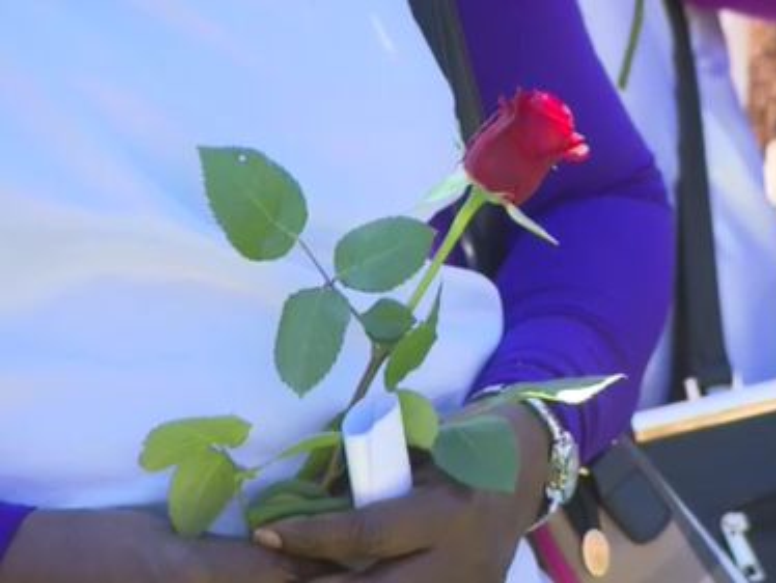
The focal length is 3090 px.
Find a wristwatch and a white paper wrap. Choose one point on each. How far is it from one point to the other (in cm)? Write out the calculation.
Wristwatch: at (557, 463), depth: about 174.0 cm
White paper wrap: at (376, 449), depth: about 150.2 cm
Gap across the image: about 9.3 cm
Depth gap = 174.0 - 150.2 = 23.8 cm
Distance = sqrt(gap across the image^2 + depth gap^2) = sqrt(9.3^2 + 23.8^2) = 25.6 cm
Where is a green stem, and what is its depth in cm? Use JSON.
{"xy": [411, 306], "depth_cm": 152.7}
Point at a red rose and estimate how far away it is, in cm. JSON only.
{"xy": [523, 146], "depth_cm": 150.2}
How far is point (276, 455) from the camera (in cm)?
155.0
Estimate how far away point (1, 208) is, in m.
1.478
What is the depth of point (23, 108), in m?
1.496
